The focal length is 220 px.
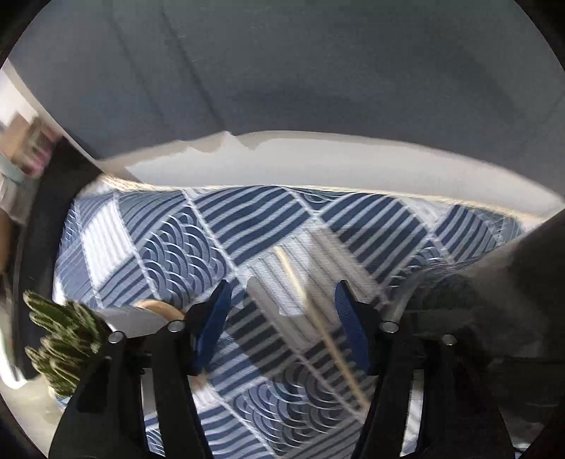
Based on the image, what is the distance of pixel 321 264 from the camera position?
6.25 inches

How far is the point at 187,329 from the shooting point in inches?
2.98

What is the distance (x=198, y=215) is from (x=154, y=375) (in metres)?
0.140

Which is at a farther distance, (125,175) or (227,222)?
(125,175)

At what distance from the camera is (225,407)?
0.410 feet

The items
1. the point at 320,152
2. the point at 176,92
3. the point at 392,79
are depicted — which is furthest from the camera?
the point at 320,152

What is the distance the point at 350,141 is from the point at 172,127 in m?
0.190

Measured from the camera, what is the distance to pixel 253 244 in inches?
6.49

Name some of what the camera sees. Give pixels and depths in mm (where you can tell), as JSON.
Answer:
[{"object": "loose chopstick", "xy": [322, 328], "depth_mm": 144}, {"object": "green plant", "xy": [60, 339]}, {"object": "blue-and-white tablecloth", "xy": [169, 244], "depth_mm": 169}]

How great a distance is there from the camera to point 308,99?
15.9 cm

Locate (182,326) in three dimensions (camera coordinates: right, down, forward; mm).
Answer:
(-41, 40, 77)

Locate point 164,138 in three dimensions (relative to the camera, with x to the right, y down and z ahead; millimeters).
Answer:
(-136, -106, 211)

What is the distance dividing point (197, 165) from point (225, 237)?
139 millimetres

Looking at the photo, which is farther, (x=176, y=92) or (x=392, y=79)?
(x=176, y=92)

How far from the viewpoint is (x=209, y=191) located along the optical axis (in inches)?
7.19

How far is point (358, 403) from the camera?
120 mm

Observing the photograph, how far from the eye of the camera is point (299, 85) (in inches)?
5.76

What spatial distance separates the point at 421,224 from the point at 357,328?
0.423 feet
